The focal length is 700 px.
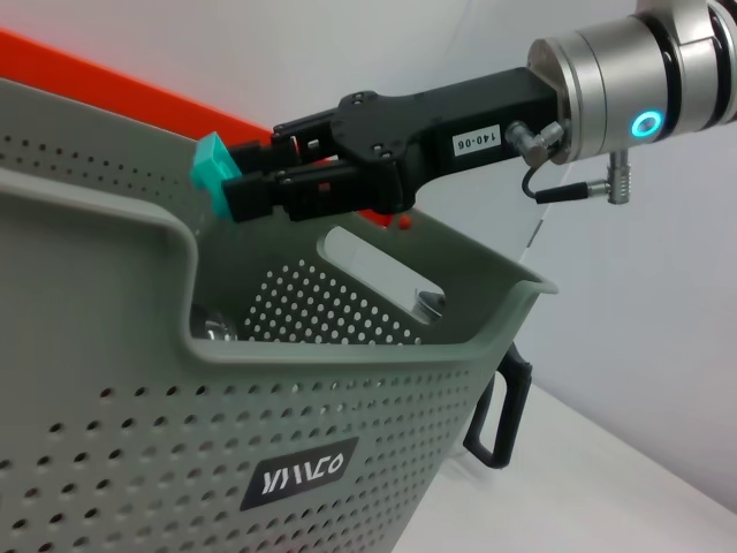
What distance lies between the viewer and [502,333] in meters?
0.341

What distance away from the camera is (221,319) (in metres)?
0.462

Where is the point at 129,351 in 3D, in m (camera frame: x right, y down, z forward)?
(-0.059, 0.018, 0.180)

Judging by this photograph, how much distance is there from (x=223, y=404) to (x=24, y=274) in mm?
82

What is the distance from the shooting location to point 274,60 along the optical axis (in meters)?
0.504

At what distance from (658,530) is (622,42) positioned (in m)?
0.512

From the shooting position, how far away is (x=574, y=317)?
3.181ft

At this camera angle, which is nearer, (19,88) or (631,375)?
(19,88)

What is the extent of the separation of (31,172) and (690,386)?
797 mm

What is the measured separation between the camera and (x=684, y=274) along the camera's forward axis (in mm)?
896

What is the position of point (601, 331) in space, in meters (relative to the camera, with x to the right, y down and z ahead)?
(0.324, 0.068, 0.949)

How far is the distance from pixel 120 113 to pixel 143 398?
278mm

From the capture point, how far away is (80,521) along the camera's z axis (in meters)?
0.198

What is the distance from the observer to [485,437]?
635 mm

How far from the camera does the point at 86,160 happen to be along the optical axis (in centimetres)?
41.8

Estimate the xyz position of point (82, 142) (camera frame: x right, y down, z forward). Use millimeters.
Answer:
(-161, -81, 410)

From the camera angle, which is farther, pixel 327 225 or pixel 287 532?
pixel 327 225

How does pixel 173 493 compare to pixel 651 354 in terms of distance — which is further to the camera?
pixel 651 354

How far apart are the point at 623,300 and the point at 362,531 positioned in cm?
69.3

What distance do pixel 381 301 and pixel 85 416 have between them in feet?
0.988

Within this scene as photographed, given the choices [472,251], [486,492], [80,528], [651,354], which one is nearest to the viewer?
[80,528]

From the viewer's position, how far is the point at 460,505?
0.535 meters

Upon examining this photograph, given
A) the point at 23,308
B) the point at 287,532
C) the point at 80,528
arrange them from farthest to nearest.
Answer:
the point at 287,532, the point at 80,528, the point at 23,308
